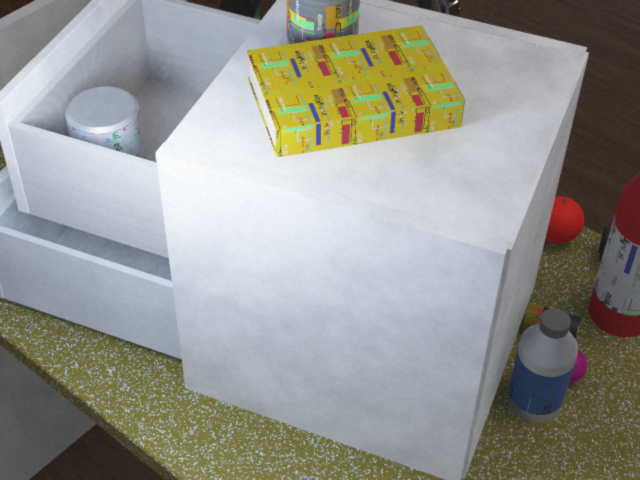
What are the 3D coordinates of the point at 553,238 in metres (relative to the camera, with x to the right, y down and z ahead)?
(0.292, -0.002, 1.340)

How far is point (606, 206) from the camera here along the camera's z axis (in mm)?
2567

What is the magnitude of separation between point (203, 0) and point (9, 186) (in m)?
2.055

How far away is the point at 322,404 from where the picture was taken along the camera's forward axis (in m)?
1.115

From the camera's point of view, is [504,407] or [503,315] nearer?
[503,315]

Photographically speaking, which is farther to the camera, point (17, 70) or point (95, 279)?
point (17, 70)

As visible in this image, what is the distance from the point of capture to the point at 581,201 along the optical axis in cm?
257.8

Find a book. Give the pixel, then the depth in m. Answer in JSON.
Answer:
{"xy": [353, 90], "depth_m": 0.965}

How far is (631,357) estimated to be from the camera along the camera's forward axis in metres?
1.238

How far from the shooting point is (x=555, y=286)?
51.71 inches

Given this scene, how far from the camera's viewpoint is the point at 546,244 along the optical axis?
1.364 meters

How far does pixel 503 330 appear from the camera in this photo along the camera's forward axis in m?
1.043

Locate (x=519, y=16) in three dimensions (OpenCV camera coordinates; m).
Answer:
(0.581, -0.651, 3.124)

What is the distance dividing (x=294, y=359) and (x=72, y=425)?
1092 mm

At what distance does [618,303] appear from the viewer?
4.015ft

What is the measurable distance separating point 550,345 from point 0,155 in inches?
31.51

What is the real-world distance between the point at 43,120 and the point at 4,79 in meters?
0.448
